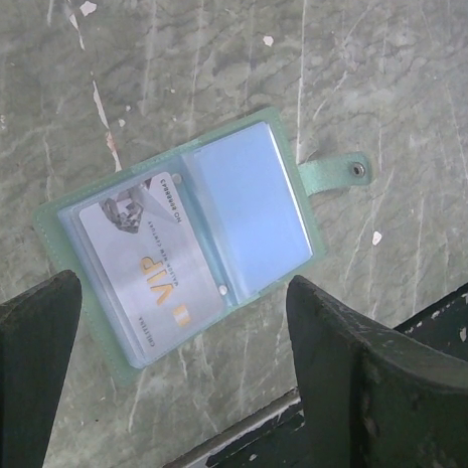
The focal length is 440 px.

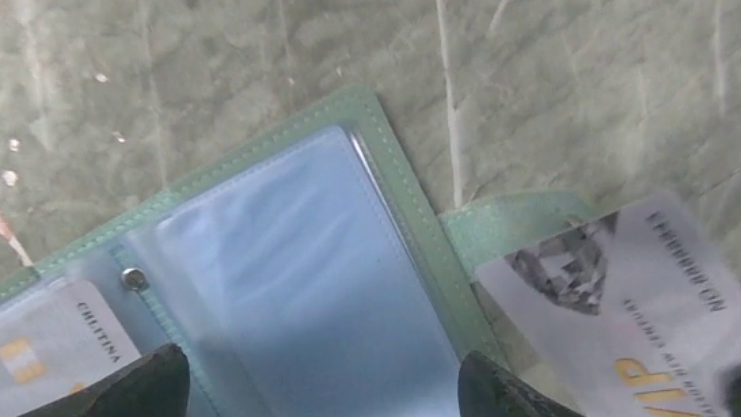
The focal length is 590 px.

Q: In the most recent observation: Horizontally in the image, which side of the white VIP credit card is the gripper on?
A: right
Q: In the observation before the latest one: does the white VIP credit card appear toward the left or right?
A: left
